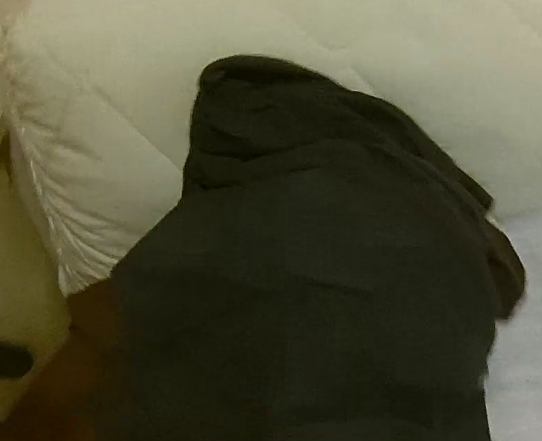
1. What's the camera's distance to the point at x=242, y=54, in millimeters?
Somewhere near 440 mm.
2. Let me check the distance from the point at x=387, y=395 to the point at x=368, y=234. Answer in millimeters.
Around 115 mm, point to point.
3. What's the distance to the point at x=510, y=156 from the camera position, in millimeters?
Its depth is about 497 mm.
